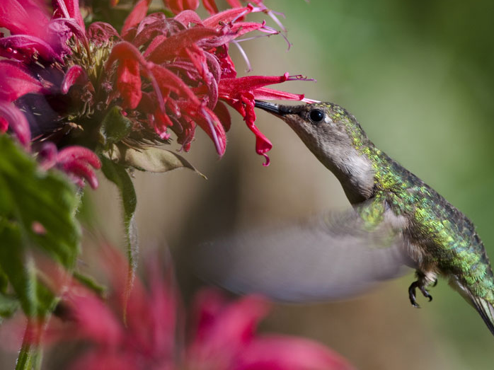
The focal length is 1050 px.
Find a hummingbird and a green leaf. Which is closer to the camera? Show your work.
Hummingbird: at (362, 230), depth ≈ 24.8 cm
Green leaf: at (127, 209), depth ≈ 21.0 cm
Comparison: 21.0 < 24.8
Closer: green leaf
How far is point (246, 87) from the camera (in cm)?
22.8
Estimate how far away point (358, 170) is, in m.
0.273
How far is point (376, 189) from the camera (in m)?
0.275
